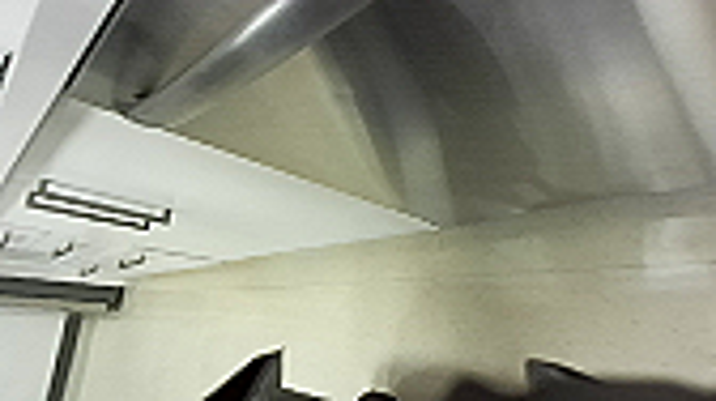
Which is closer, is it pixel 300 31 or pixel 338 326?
pixel 300 31

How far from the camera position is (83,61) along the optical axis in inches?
11.77

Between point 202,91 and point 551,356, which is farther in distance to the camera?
point 551,356

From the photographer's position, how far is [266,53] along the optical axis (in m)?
0.20

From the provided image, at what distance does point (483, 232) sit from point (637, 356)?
0.36m

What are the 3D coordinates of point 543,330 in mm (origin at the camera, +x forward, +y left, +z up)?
(767, -372, -260)

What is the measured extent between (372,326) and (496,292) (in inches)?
14.54

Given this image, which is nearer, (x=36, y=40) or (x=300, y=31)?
(x=300, y=31)

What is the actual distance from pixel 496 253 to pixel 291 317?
75.3 centimetres

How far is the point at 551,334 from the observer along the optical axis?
2.484 feet

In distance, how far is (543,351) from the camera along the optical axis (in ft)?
2.48

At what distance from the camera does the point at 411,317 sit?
97.9 cm

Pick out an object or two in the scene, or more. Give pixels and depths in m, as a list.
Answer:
- handle [245, 53]: 0.197 m

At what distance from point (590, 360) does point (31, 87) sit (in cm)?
89.4

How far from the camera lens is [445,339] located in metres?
0.90

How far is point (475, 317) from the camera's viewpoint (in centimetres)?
86.4

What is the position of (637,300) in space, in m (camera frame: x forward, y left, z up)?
(0.686, -0.500, -0.180)

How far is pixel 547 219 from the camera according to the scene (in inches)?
31.95
